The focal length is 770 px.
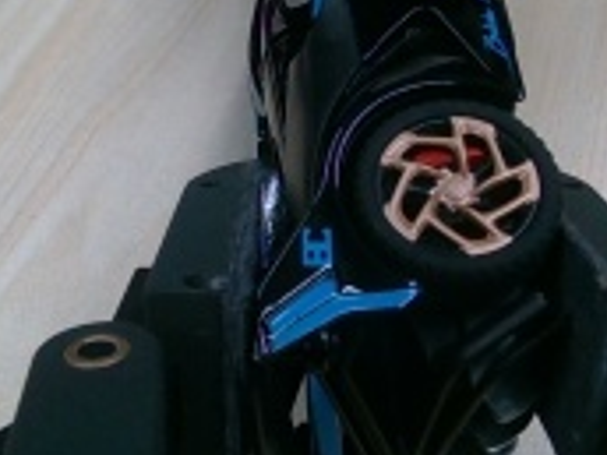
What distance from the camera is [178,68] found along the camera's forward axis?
17.7 cm

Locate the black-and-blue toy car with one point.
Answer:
(397,86)

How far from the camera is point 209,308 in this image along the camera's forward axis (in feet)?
0.224

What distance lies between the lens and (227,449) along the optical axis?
0.075m

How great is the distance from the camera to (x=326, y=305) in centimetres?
7.2

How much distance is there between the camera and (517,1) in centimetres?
18.2

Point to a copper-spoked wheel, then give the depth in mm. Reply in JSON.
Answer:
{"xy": [453, 188], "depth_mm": 70}

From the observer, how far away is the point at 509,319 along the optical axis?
71 millimetres

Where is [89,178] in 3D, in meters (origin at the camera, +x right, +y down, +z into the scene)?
(-0.045, -0.011, 0.162)

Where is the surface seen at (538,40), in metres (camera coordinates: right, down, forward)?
(0.055, -0.044, 0.176)

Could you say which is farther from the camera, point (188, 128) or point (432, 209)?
point (188, 128)

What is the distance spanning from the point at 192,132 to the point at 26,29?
0.054m

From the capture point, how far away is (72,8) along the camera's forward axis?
18.8cm

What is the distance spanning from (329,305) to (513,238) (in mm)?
18

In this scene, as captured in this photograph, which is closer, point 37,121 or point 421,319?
point 421,319

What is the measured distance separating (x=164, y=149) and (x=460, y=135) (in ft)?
0.337

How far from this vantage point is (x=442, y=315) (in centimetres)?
7.1
